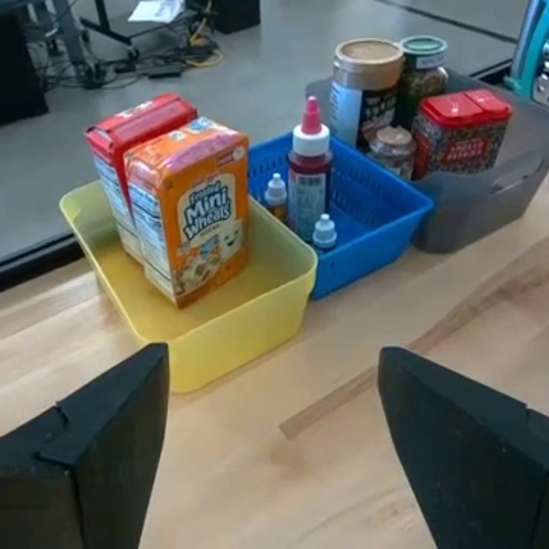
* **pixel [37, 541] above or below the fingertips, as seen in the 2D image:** below
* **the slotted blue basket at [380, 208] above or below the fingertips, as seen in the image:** above
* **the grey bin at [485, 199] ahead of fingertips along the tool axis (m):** 0.269
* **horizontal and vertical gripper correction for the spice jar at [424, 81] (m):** 0.161 to the right, 0.071 up
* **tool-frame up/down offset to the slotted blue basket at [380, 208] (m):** 0.029 down
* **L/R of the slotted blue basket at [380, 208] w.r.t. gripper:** right
